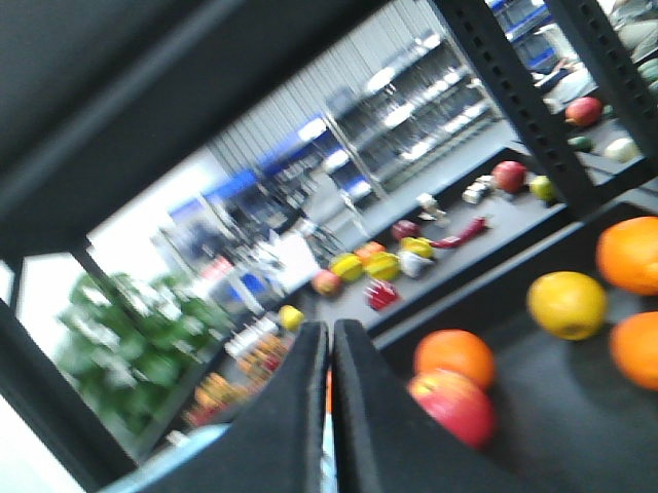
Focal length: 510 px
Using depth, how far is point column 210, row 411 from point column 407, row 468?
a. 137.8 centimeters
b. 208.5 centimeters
a.
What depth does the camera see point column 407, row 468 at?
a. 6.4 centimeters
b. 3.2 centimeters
a.
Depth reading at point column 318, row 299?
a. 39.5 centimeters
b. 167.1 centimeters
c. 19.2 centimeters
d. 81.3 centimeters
b.
